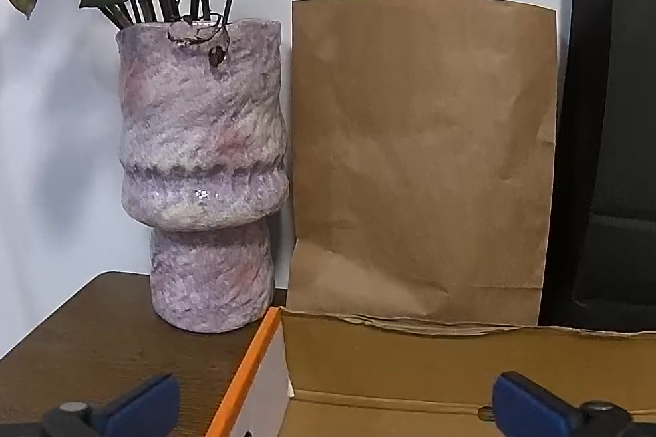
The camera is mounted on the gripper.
If the pink vase were pushed sideways toward the image's middle, would it go right or left? right
Does the left side of the frame lie nearer to the pink vase than the right side does? yes
